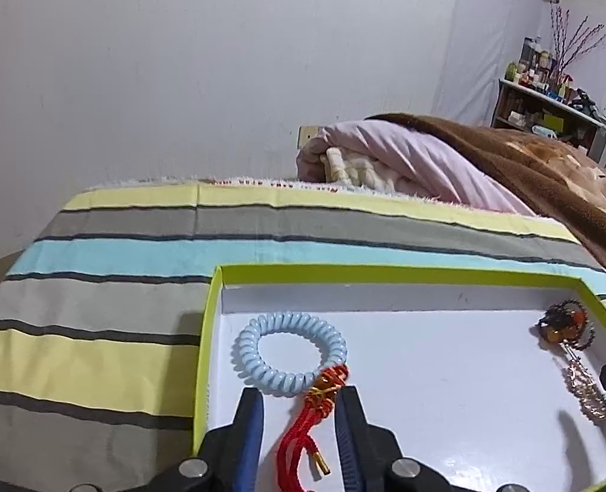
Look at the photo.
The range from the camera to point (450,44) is 62 in.
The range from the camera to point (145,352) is 7 in.
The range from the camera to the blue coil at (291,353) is 7 in.
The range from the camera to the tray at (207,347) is 6 in.
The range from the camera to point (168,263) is 10 in.
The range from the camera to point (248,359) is 7 in.
